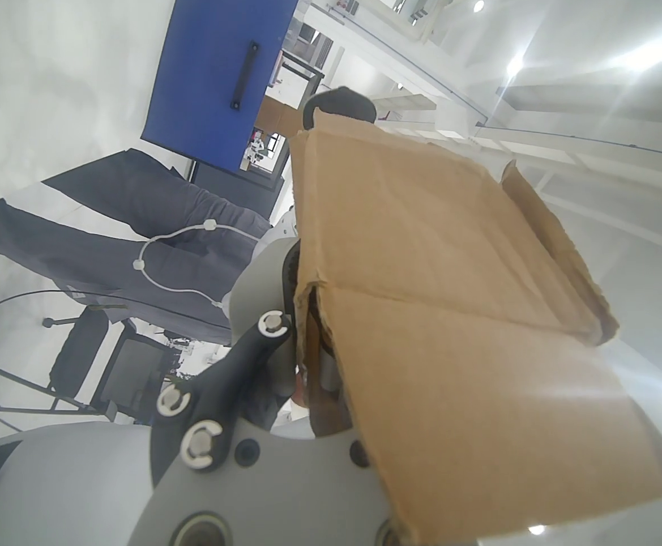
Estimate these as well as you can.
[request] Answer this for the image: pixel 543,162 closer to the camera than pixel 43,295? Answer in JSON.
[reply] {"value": false}
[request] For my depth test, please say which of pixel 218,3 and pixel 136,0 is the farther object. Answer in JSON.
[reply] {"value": "pixel 218,3"}
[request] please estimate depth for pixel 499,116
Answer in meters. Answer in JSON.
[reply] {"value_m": 5.48}
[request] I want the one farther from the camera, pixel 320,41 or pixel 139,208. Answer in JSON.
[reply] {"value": "pixel 320,41"}
